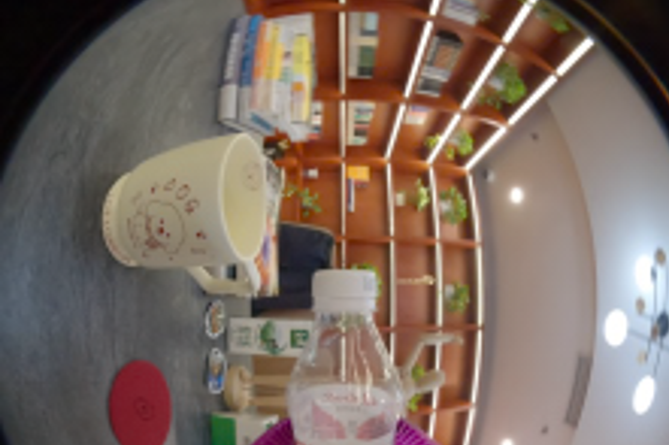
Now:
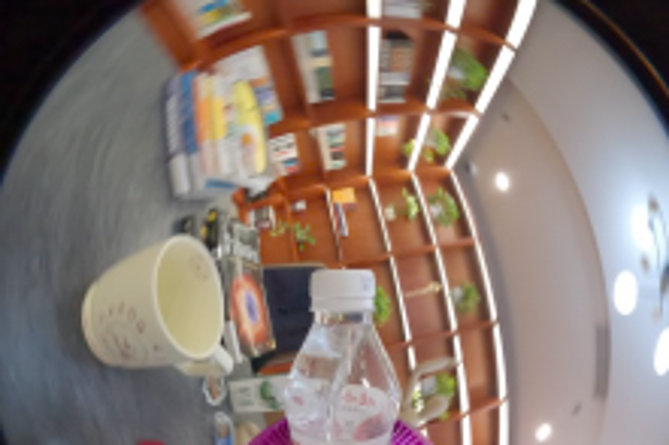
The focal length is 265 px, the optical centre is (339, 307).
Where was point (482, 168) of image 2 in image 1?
[500, 177]
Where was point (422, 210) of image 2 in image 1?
[431, 203]
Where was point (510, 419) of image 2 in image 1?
[475, 425]
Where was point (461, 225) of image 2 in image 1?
[467, 227]
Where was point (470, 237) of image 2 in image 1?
[473, 240]
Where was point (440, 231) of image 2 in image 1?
[445, 227]
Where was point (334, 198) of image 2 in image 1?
[348, 173]
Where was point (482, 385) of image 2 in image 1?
[455, 387]
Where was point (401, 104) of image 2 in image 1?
[435, 98]
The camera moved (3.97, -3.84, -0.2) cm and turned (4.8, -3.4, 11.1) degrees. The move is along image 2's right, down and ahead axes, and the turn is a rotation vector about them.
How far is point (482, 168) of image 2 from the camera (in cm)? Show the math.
Same point in image 1: (500, 177)
Lens distortion: too large to triangulate
Estimated depth ≈ 193.9 cm
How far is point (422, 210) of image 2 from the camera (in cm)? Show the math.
Same point in image 1: (431, 203)
Lens distortion: too large to triangulate
Estimated depth ≈ 230.6 cm
